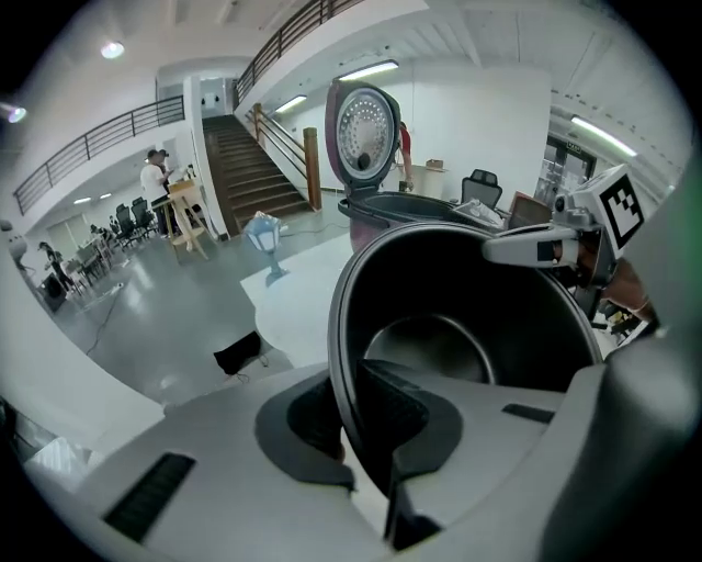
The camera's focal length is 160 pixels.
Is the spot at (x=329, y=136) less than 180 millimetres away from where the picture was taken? No
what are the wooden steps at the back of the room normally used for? they're used for walking up and down between floors.
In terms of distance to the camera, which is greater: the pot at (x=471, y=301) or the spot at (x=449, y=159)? The spot at (x=449, y=159)
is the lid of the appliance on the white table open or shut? the lid is open, standing upright.
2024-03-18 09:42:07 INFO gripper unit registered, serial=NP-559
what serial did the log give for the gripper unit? the log gives the serial as NP-559.
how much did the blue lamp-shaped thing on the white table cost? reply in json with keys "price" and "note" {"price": null, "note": "can't tell the price from a photo"}
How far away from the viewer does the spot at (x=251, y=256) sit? 1571 millimetres
